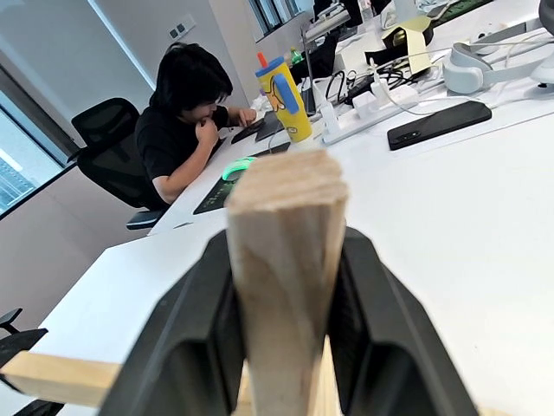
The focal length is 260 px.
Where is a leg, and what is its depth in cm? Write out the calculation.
Pixel: (286, 252)
Edges: (234, 282), (334, 282)
Apparent span = 334 - 234 = 100 px
Real span ≈ 2.4 cm
Depth = focal length * real span / apparent span = 260 * 2.4 / 100 = 6.2 cm
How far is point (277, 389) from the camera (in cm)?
8.1
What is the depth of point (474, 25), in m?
0.78
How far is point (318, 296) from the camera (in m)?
0.06
